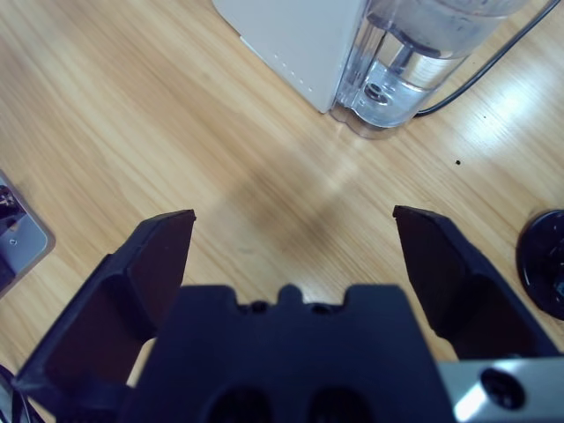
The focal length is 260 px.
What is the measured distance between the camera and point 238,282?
239 mm

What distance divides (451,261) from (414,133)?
0.234m

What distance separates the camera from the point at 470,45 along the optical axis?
0.148 m

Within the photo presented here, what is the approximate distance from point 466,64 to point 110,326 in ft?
1.271

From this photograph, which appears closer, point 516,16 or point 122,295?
point 122,295

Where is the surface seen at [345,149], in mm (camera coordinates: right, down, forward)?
(57, -75, 265)

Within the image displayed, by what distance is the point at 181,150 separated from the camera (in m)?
0.255

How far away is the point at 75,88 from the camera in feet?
0.852

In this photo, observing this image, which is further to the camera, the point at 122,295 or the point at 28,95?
the point at 28,95

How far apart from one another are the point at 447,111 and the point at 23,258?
0.436 metres

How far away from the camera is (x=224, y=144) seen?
25.9 cm

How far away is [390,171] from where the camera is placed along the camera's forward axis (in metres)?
0.264

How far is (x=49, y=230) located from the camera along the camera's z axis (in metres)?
0.237

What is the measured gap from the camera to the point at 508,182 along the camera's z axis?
0.269m

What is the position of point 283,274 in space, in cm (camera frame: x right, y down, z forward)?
(-0.6, 4.7, 24.3)

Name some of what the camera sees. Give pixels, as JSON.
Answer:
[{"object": "clear water tank", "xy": [410, 62]}, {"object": "black cable", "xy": [491, 64]}]

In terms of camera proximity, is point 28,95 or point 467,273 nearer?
point 467,273

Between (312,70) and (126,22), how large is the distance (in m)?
0.218
